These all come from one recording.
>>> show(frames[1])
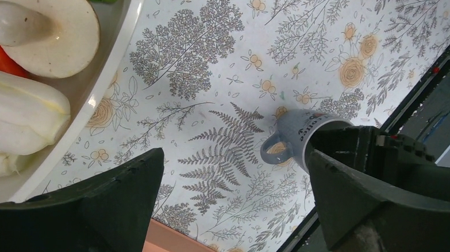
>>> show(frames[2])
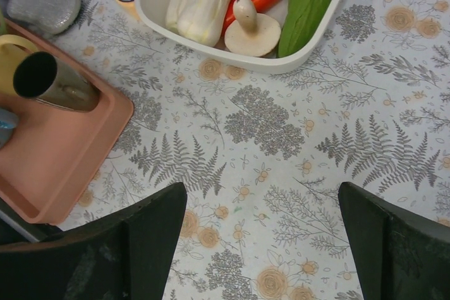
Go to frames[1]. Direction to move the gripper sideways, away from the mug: left.
